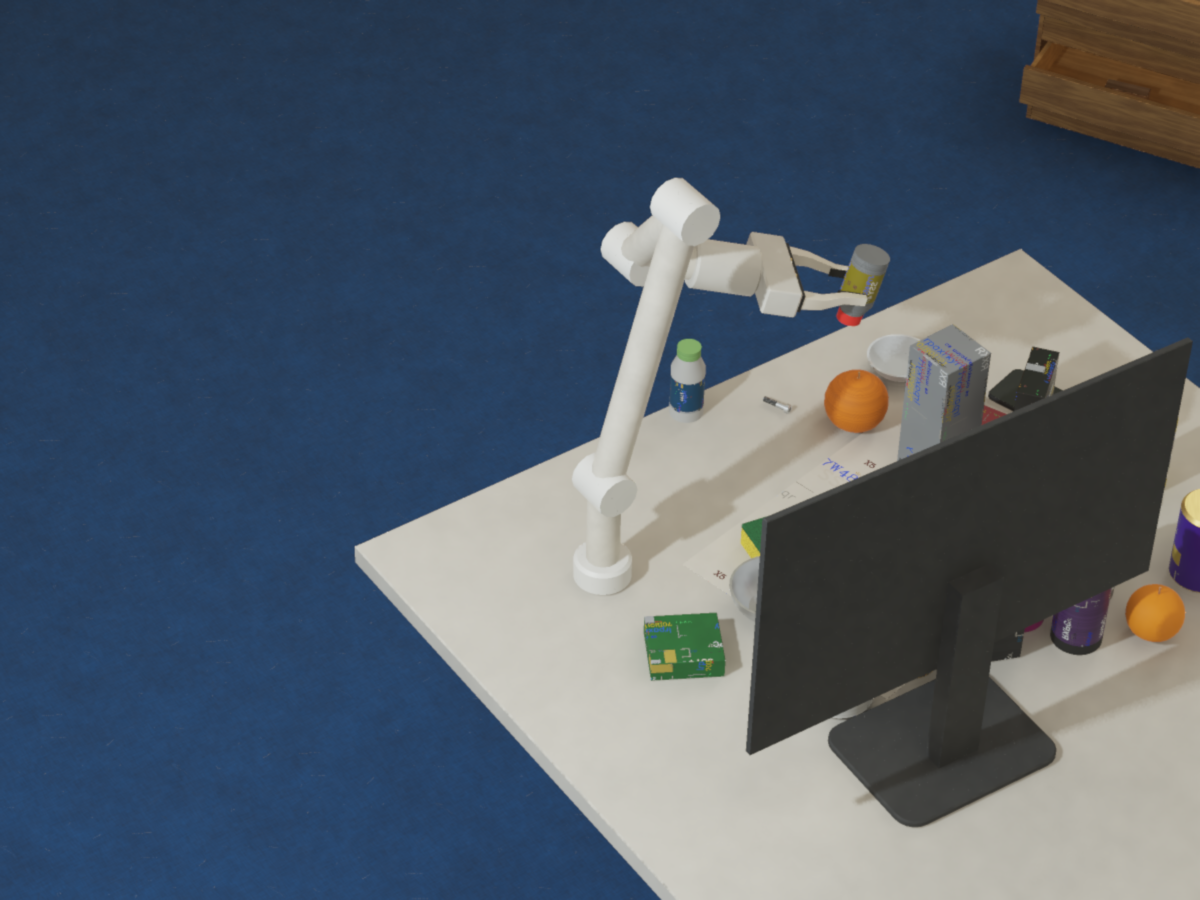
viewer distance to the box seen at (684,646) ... 345 centimeters.
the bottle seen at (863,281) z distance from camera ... 351 centimeters.
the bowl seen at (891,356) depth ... 388 centimeters.
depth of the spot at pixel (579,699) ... 342 centimeters.
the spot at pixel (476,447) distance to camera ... 465 centimeters.
